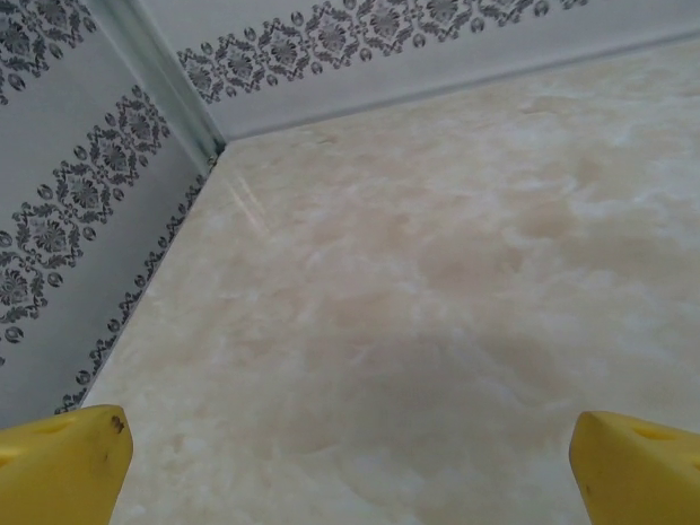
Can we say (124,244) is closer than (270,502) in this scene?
No

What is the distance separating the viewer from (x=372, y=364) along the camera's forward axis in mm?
284

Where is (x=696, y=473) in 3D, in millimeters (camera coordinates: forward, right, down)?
(66, 52, 32)

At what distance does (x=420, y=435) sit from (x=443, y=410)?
1.9 cm

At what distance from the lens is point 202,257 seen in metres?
0.421

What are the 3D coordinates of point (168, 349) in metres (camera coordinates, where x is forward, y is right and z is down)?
(0.355, -0.146, 0.070)

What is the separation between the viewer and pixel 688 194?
11.29 inches

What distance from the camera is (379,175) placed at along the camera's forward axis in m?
0.412

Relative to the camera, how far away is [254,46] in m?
0.508

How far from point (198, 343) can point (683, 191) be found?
36.1cm

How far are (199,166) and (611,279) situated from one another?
0.515 metres

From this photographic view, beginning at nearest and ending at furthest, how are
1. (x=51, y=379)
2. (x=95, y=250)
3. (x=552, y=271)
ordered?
(x=552, y=271), (x=51, y=379), (x=95, y=250)

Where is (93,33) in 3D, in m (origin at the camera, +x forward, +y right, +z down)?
(0.469, -0.274, -0.244)

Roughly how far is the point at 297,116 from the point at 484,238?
32.6 cm

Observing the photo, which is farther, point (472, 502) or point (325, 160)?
point (325, 160)

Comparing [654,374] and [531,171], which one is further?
[531,171]

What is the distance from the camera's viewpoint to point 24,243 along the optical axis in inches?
15.16

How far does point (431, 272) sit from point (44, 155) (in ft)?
1.220

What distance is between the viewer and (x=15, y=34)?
1.297 feet

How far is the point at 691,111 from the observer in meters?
0.334

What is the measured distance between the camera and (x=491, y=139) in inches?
15.39

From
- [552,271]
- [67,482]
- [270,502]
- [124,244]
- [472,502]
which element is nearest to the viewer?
[67,482]

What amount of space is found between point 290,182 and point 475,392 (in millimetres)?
290
